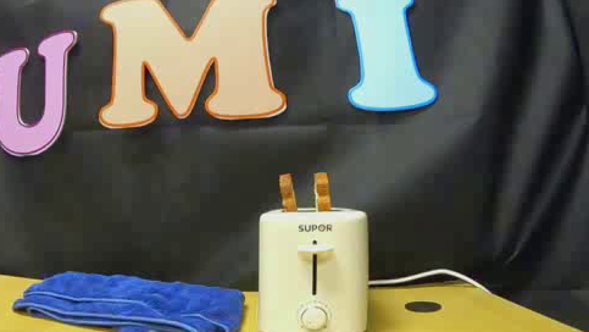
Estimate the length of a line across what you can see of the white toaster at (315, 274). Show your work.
Physical size ≈ 12.6 cm
Opposite edges: (259, 274), (367, 274)
Size in the image = 367 - 259 = 108 px
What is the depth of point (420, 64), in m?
0.66
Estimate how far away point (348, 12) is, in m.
0.70
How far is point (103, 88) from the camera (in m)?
0.76
